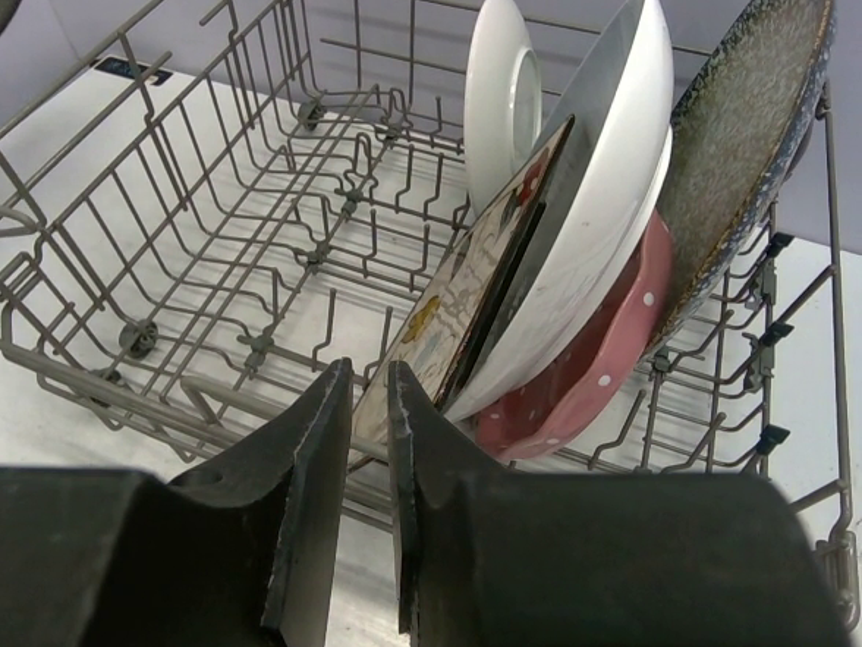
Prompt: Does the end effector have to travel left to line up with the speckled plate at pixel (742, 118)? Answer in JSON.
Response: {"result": false}

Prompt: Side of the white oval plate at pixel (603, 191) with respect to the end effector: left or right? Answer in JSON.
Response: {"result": "right"}

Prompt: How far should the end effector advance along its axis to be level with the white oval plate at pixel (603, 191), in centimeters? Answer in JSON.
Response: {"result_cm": 7.1}

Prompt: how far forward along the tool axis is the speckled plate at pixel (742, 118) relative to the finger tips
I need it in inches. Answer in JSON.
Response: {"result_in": 8.8}

